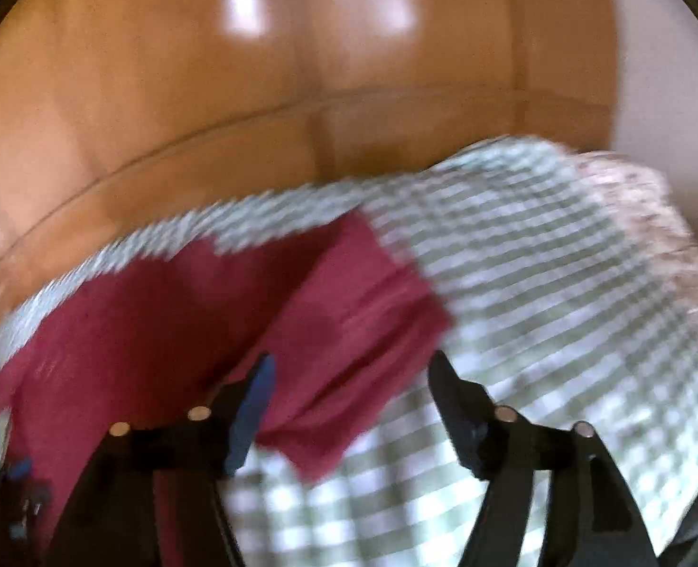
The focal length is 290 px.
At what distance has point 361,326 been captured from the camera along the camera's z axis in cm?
25.4

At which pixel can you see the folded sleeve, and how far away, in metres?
(350, 309), 0.261 metres

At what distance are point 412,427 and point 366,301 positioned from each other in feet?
0.394

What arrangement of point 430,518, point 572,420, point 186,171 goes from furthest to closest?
1. point 186,171
2. point 572,420
3. point 430,518

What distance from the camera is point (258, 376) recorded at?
10.1cm

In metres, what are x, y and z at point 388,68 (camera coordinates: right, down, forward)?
(0.061, -0.337, 0.368)

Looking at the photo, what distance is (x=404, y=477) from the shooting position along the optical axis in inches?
6.20

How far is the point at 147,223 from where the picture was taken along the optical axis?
464 mm

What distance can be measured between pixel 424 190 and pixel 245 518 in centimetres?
44.7

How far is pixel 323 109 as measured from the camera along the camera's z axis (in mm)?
405

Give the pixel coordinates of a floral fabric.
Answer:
[658, 232]

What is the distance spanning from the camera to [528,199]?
37.2cm

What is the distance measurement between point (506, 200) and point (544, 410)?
1.015 ft

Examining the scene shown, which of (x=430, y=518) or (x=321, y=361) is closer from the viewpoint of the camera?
(x=430, y=518)

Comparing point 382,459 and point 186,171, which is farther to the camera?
point 186,171

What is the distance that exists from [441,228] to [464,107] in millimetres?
268

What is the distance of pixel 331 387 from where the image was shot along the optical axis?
220 millimetres

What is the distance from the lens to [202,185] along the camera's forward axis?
0.448 m

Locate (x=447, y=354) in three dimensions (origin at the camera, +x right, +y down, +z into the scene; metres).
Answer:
(0.083, 0.060, 0.234)
